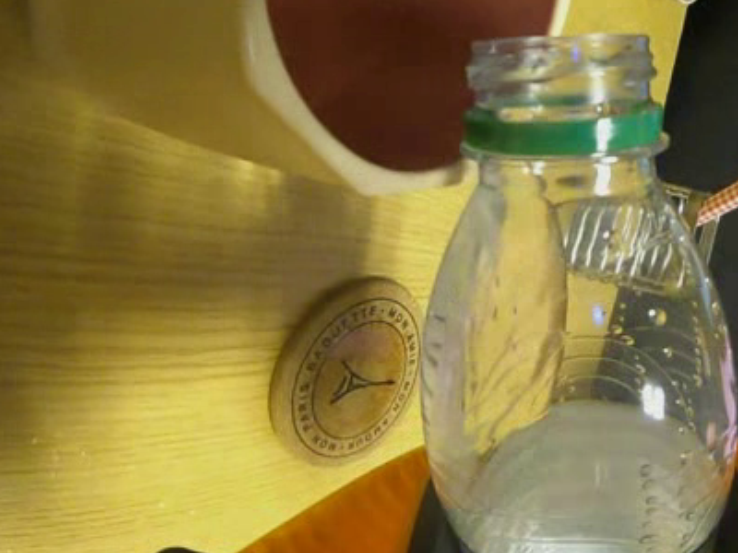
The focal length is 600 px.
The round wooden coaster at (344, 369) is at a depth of 0.271 metres.
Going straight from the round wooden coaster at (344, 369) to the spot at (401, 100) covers 0.175 metres.
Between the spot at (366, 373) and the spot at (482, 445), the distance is 0.189 metres.
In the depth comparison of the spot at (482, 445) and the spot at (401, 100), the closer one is the spot at (482, 445).
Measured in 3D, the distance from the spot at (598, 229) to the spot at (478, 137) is 0.024 metres.
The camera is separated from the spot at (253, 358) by 0.238 metres.
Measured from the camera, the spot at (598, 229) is 0.084 metres away.
